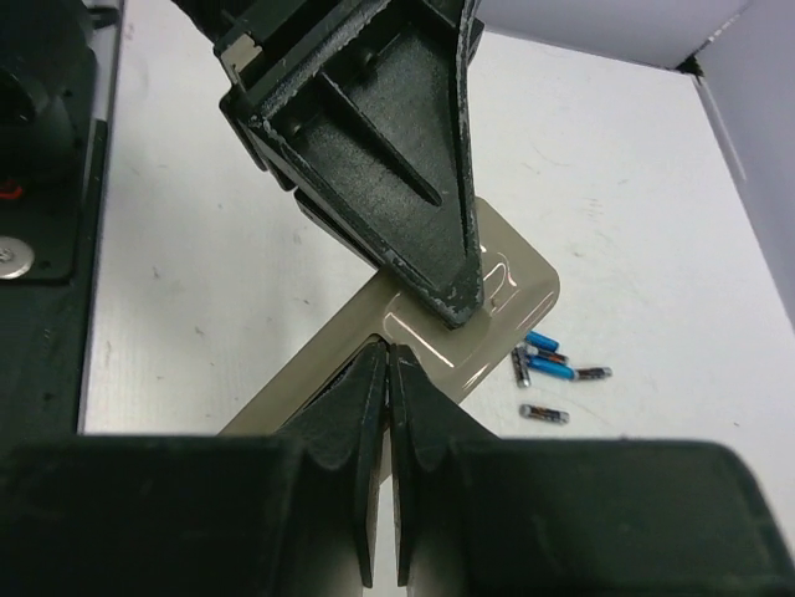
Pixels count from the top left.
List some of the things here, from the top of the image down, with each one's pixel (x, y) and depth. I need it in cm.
1. blue battery: [534, 338]; 41.7 cm
2. blue battery: [557, 370]; 41.4 cm

